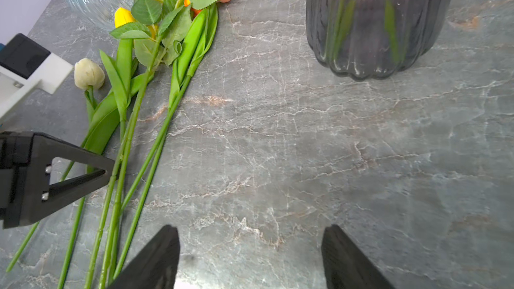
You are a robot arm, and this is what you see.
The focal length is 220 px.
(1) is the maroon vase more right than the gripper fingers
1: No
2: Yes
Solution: 2
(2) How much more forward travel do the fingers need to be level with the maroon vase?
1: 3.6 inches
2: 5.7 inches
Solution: 1
